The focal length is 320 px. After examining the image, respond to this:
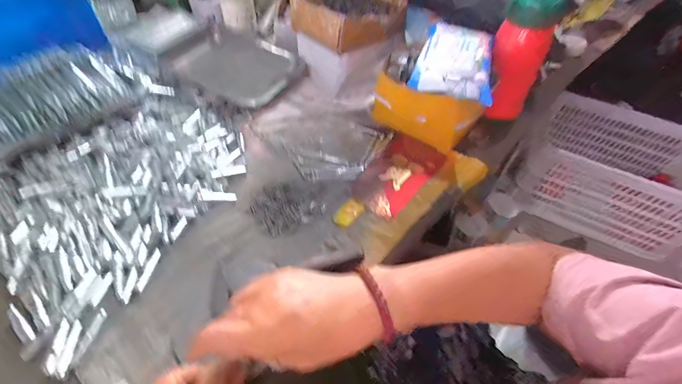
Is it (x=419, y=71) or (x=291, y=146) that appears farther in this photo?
(x=291, y=146)

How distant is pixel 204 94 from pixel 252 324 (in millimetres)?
487

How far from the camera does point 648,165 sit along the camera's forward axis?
151.8cm

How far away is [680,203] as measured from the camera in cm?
105.5

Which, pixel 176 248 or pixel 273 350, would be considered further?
pixel 176 248

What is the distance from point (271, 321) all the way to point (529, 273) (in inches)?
9.87

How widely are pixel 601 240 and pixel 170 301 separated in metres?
1.488

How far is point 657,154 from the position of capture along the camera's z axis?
147.9 centimetres

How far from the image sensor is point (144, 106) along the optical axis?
529mm

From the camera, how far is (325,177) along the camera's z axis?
489 millimetres

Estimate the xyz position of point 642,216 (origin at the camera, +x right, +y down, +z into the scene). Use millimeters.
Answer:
(1046, 83, 1127)

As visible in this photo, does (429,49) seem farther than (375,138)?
No

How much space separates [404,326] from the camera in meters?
0.282

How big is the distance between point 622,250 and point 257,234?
145.8 cm

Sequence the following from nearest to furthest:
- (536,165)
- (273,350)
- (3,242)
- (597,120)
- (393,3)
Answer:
(273,350) → (3,242) → (393,3) → (536,165) → (597,120)

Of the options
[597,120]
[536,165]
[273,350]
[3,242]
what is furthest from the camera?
[597,120]

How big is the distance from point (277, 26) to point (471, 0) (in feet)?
1.255

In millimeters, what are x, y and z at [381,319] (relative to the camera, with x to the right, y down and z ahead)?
(32, 103, 263)

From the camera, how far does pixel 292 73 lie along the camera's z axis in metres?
0.643

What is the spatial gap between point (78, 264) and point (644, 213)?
1.537 m

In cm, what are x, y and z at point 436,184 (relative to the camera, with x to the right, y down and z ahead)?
(14.4, -1.1, 48.8)

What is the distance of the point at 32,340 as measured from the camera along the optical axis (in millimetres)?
336

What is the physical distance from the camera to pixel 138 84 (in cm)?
52.7
